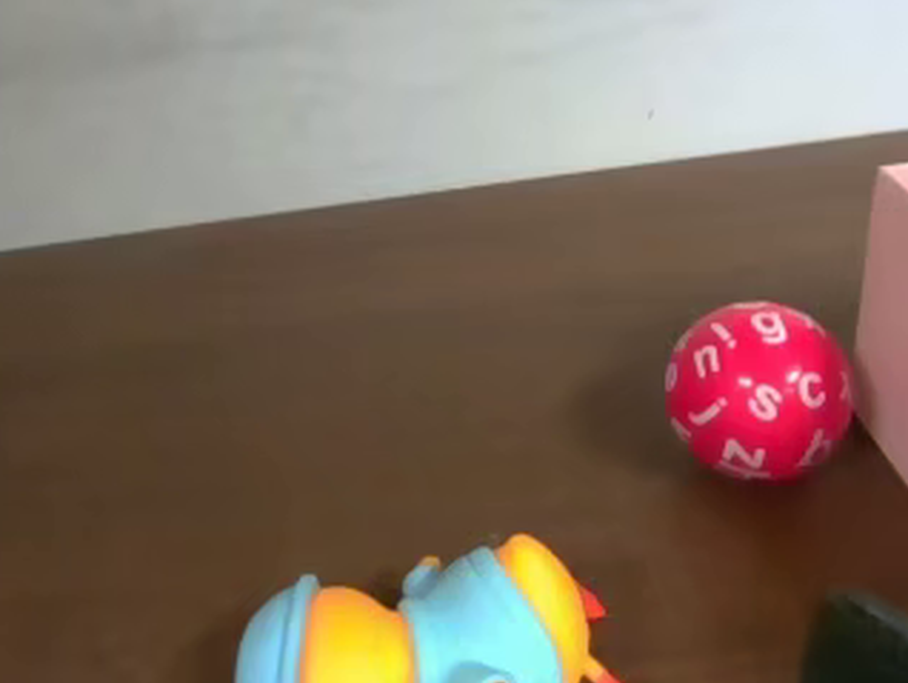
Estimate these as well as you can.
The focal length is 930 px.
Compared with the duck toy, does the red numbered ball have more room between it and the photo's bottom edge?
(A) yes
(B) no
A
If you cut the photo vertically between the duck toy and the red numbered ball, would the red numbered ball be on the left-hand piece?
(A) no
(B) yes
A
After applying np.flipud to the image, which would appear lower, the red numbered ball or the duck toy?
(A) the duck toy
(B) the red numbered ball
B
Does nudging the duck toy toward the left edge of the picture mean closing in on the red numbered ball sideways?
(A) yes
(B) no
B
